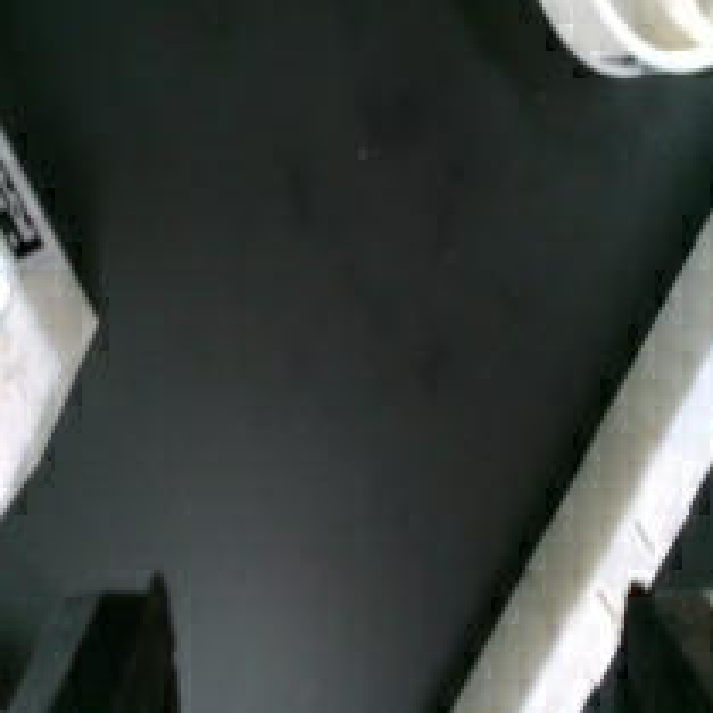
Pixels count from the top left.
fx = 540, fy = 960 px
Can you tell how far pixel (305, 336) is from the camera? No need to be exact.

202 millimetres.

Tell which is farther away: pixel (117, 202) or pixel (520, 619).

Pixel (520, 619).

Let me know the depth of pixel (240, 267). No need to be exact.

195 millimetres.

